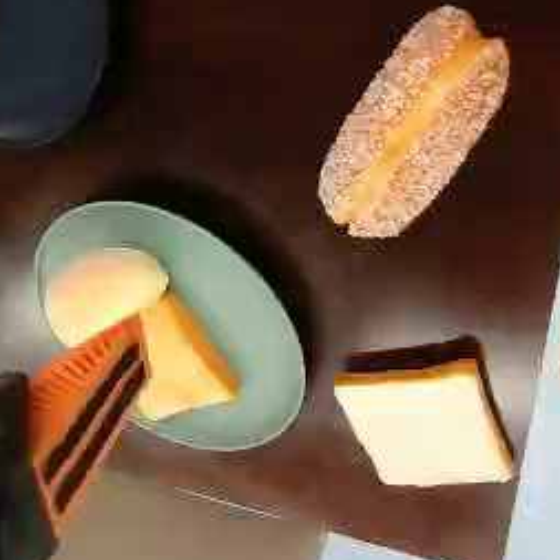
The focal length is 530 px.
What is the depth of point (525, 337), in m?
0.354
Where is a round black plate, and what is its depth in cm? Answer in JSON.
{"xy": [16, 85], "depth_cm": 37.4}
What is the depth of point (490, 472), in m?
0.394
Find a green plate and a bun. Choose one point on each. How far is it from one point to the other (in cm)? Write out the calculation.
Green plate: pixel (224, 291), depth ≈ 40.7 cm
Bun: pixel (430, 102), depth ≈ 24.7 cm
Gap across the image ≈ 17.4 cm
Depth gap = 40.7 - 24.7 = 16.0 cm
Distance = √(gap across the image² + depth gap²) = √(17.4² + 16.0²) = 23.6 cm
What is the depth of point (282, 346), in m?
0.409
